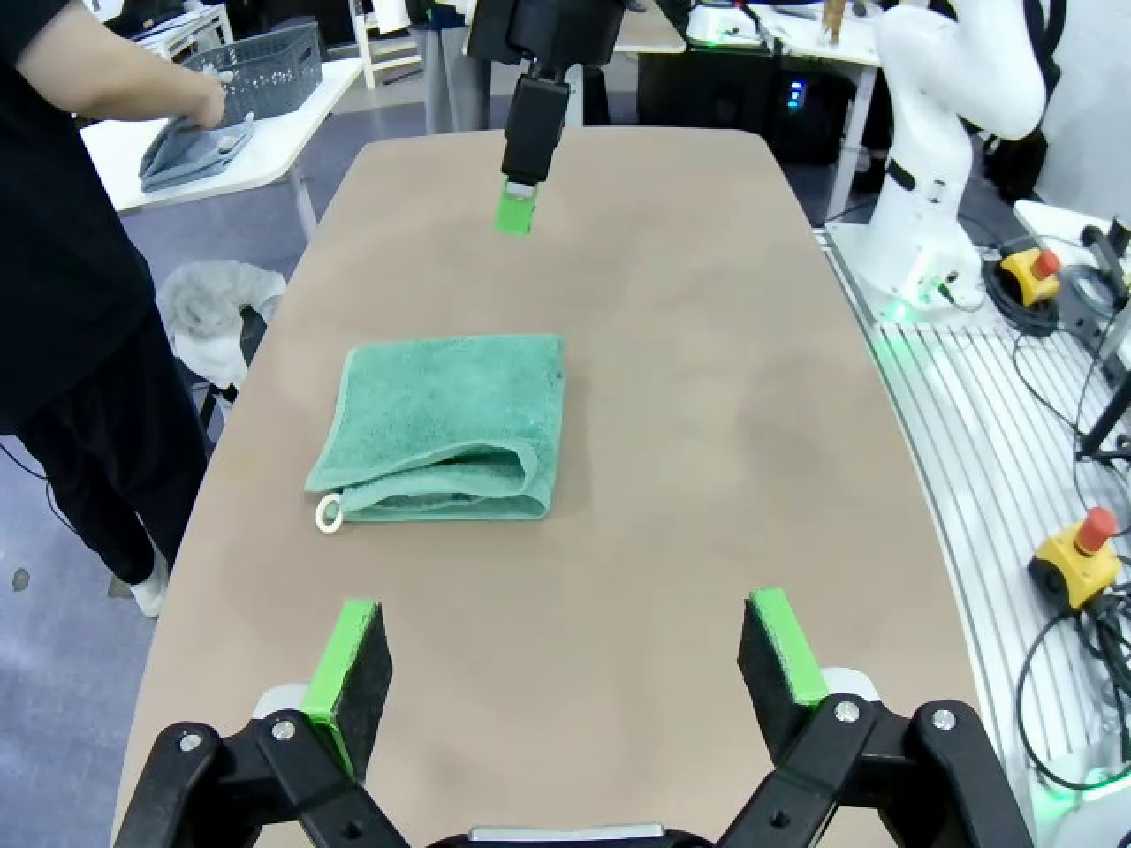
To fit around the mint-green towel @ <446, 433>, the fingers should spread 19cm.
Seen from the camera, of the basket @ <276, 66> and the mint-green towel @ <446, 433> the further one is the basket.
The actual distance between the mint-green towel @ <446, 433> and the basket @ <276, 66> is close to 89cm.
